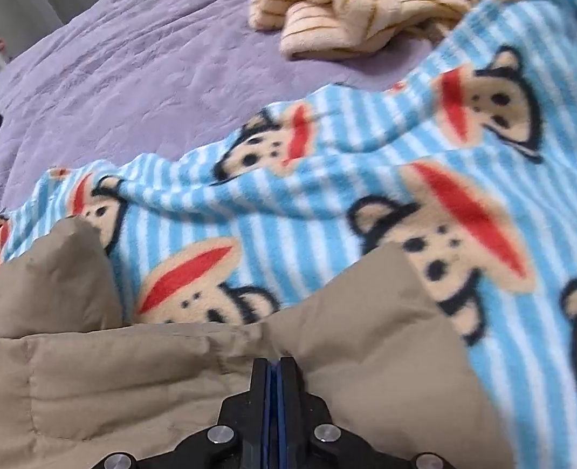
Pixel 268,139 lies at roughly 8 inches from the camera.
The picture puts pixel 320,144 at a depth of 8 inches.
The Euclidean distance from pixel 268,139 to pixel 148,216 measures 4 inches.
